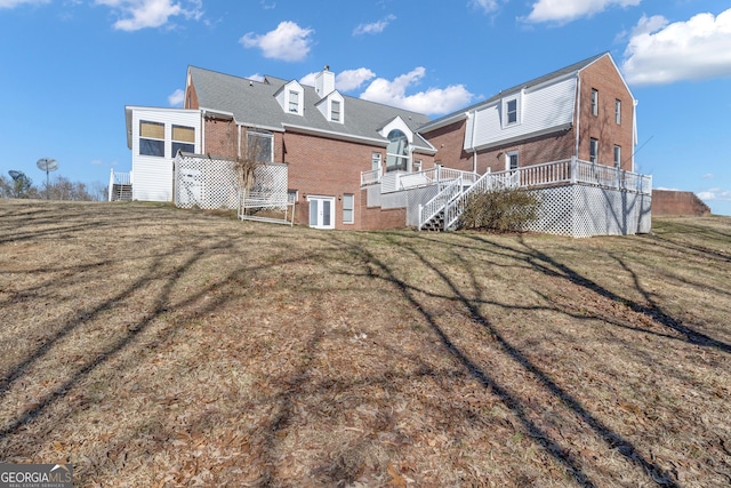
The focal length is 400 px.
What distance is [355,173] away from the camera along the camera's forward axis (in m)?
22.2

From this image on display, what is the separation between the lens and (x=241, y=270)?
19.7ft

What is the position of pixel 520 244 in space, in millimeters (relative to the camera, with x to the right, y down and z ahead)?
(4104, 0, 10492)

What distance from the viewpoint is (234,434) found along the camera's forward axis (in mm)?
2803

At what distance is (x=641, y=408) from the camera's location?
11.5ft

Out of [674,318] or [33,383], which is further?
[674,318]

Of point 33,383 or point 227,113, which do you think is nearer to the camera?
point 33,383

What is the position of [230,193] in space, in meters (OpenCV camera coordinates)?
(-5.32, -1.97, 15.54)

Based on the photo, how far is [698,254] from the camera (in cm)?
1089

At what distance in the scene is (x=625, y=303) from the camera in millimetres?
6355

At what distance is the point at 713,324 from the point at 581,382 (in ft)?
11.4

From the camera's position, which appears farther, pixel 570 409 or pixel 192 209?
pixel 192 209

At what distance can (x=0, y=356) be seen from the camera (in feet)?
11.6

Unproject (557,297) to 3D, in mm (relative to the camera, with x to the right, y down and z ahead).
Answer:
(3063, 854, 6297)

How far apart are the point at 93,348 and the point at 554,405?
4253 millimetres

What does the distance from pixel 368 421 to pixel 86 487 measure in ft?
5.95

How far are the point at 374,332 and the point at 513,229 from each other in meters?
10.1

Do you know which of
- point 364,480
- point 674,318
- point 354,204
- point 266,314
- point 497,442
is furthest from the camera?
point 354,204

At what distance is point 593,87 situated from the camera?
19.5m

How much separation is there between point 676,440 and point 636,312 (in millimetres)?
3412

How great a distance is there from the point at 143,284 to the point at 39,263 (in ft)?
5.83

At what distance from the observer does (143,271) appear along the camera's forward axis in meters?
5.62

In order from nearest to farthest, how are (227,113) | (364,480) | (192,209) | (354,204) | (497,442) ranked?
(364,480), (497,442), (192,209), (227,113), (354,204)
